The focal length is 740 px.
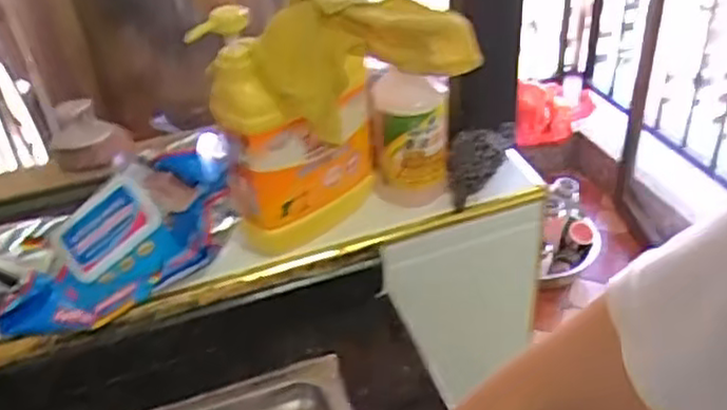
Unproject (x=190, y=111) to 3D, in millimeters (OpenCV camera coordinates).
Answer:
(-204, -110, 865)

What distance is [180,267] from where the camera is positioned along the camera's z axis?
0.687 metres

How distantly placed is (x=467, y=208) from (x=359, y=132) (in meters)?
0.154

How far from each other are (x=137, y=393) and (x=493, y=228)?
0.399 meters

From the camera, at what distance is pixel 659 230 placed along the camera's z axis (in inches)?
84.52

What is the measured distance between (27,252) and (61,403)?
146 mm

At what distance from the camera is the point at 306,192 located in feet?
2.346

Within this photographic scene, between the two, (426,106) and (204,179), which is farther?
(426,106)

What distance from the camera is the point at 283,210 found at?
0.698 meters

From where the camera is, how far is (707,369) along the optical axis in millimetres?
281

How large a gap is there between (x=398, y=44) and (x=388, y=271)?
0.232 meters

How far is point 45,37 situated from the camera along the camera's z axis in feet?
3.253

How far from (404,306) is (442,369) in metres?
0.120

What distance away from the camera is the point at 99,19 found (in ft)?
3.273

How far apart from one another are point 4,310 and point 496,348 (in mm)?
548

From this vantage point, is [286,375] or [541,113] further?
[541,113]

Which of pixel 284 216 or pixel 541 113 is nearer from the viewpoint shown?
pixel 284 216

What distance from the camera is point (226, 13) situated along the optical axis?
1.987 feet

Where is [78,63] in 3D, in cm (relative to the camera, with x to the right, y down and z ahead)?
(-38.7, -19.2, 99.6)

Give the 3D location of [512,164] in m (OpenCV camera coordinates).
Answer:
(0.167, -0.046, 0.825)

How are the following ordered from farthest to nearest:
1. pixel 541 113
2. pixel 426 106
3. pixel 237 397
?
pixel 541 113, pixel 426 106, pixel 237 397

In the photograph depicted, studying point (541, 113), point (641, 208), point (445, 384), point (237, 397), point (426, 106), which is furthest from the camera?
point (541, 113)

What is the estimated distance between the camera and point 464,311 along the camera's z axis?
0.867m
